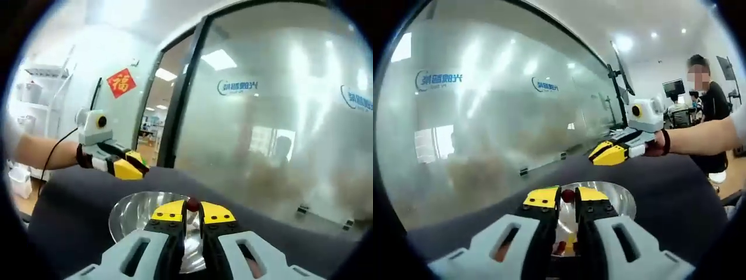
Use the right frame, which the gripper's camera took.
(1) How far away from the viewer does the steel bowl at <617, 201> sit?
A: 19.5 cm
B: 12.5 cm
Solution: A
(2) Which is more close to camera, the small dark red candy at <567, 194> or the spot at pixel <626, 182>?
A: the spot at pixel <626, 182>
B: the small dark red candy at <567, 194>
Solution: B
(3) hey which is further back, the spot at pixel <589, 184> or the spot at pixel <604, 116>
A: the spot at pixel <604, 116>
B: the spot at pixel <589, 184>
Solution: A
(4) Taking 200 cm as the threshold, is the spot at pixel <578, 76> beyond it from the camera?
A: No
B: Yes
Solution: A
(5) what depth is the spot at pixel <580, 111> at
A: 230.8 cm
B: 113.4 cm
Solution: B
